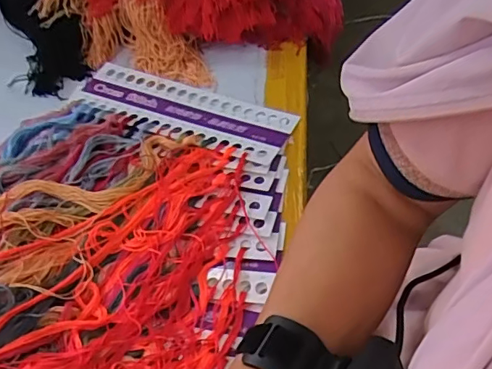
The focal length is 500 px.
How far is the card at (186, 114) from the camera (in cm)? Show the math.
Endpoints: (81, 85), (287, 143)
Actual size ≈ 22.6 cm
Size in pixels = √((287 - 81)² + (143 - 85)²) = 214 px
Distance from the camera = focal length · actual size / size in pixels = 500 · 22.6 / 214 = 52.8 cm
